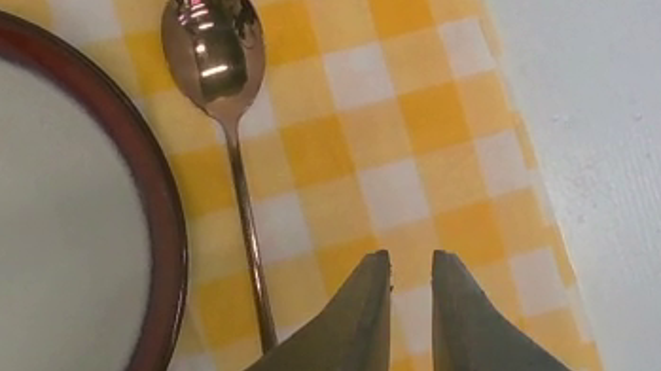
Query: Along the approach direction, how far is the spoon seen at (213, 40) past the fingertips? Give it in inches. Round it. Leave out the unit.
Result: 5
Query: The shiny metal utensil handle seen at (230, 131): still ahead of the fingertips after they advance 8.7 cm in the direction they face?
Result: Yes
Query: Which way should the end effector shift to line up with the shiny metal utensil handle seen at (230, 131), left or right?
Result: left
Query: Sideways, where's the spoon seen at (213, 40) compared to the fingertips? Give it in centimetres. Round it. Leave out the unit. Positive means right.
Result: -8
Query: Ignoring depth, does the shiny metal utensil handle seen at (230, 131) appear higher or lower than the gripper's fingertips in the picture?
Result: Higher
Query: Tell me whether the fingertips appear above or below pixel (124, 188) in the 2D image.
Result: Below
